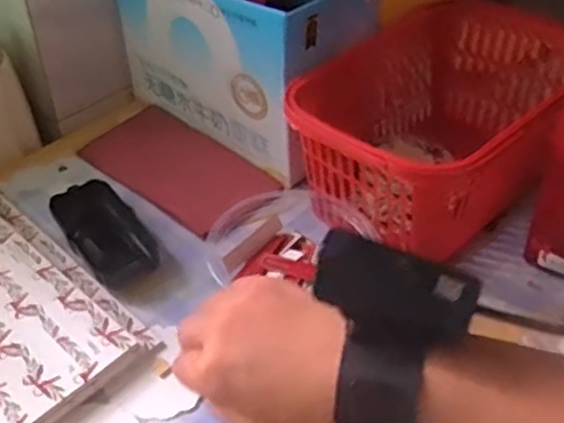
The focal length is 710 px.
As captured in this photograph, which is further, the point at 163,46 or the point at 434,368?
the point at 163,46

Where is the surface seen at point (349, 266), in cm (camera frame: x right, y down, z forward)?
(3.0, 2.5, 32.9)

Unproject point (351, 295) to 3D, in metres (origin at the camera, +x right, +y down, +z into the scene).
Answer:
(0.031, 0.038, 0.330)

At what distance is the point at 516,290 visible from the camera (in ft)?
1.695

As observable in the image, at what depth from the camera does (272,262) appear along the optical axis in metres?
0.500

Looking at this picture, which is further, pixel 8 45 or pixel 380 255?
pixel 8 45

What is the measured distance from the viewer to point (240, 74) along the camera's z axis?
55.8 cm

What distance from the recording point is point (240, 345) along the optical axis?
0.352 m

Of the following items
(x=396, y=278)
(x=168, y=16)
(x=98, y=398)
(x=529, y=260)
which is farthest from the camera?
(x=168, y=16)

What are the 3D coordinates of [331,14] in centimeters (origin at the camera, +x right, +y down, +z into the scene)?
(3.6, -14.7, 52.6)

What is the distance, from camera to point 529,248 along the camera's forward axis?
52.5cm

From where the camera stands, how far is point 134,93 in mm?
708

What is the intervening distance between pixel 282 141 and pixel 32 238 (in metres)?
0.213

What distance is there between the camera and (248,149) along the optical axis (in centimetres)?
60.8

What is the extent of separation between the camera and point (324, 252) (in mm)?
330

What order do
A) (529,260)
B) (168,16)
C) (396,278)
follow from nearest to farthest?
(396,278) → (529,260) → (168,16)

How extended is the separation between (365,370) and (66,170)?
38.5cm

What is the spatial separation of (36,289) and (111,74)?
26.5cm

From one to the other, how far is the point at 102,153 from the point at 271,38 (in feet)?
0.711

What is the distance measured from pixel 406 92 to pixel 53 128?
0.331 metres

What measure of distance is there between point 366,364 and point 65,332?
0.224 meters

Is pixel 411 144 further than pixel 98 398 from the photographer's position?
Yes

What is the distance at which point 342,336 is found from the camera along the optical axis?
342mm
